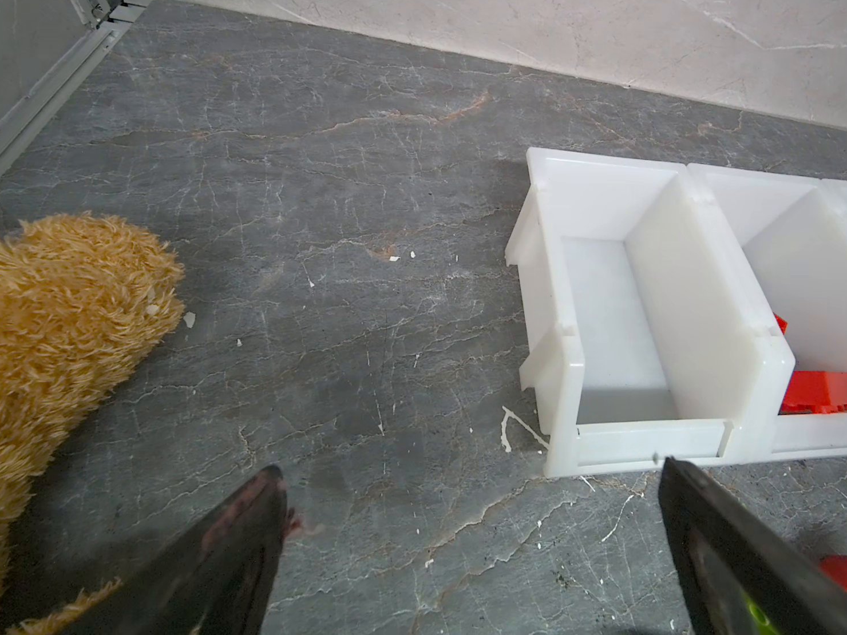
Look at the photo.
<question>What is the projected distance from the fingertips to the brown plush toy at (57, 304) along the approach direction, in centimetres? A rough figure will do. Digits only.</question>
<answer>7</answer>
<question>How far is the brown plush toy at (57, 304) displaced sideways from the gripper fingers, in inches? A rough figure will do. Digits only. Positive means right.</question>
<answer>-6</answer>
